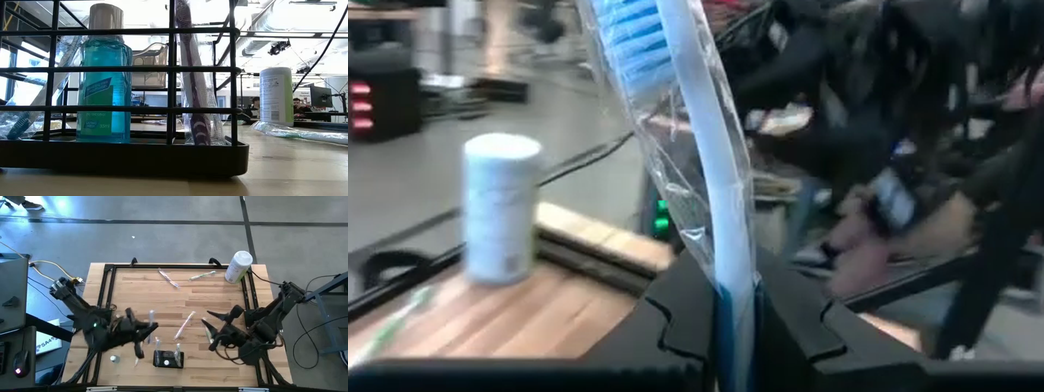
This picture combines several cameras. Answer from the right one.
- Please tell me the depth of the wrapped blue toothbrush at (650, 81) as seen from the camera. [mm] Answer in a sentence.
- The camera is 85 millimeters from the wrapped blue toothbrush at (650, 81).
- Pick the farther one: the spot at (404, 61) or the spot at (530, 309). Answer in a sentence.
- That's the spot at (404, 61).
- Which has the lower depth value, the spot at (1033, 20) or the spot at (617, 285)? Tell me briefly.
- Closer: the spot at (1033, 20)
- The spot at (461, 72) — depth? [mm] Answer in a sentence.
- I'd estimate 4599 millimeters.
- From where this photo was taken, how far away is the spot at (606, 290)? [mm] Tell me briefly.
- Roughly 791 millimeters from the viewpoint.
- Depth to the spot at (874, 61), please. [mm] Tell me briefly.
- Roughly 306 millimeters.
